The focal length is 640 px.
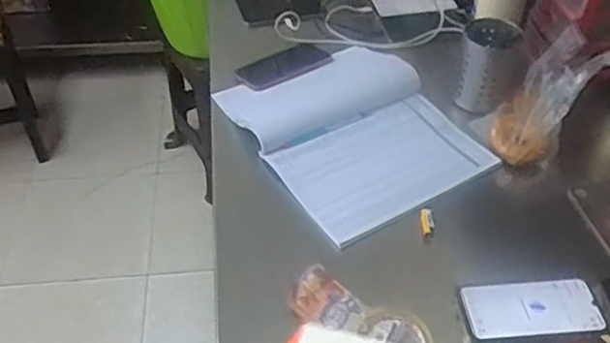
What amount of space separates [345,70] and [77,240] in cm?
94.7

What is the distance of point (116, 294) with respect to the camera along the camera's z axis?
5.228 ft

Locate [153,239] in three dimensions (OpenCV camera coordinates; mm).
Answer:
(-400, 180, 1683)

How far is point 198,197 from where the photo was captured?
1782 millimetres

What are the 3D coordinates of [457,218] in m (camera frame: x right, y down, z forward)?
(0.243, 0.075, 1.015)

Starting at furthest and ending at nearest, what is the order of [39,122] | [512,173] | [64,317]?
[39,122]
[64,317]
[512,173]

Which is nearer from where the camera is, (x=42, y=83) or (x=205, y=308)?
(x=205, y=308)

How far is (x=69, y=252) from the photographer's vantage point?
164.1 cm

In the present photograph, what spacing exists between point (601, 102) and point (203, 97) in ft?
3.511

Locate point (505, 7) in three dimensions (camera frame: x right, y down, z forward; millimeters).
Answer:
(326, -266, 1035)

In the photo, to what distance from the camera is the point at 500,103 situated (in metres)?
1.002

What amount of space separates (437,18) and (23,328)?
3.846 ft

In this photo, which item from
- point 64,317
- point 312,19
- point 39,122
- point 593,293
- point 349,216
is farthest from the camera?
point 39,122

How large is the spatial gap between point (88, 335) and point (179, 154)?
1.982ft

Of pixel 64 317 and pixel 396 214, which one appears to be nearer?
pixel 396 214

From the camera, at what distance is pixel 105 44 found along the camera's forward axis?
1952mm

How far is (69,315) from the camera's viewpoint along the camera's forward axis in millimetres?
1543

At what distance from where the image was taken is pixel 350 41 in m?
1.145

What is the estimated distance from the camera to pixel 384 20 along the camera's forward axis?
1.220 metres

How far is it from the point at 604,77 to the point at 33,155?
1457mm

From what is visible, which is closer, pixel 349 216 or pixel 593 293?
pixel 593 293

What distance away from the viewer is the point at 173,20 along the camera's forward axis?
1429mm

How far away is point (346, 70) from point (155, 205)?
85.8 cm
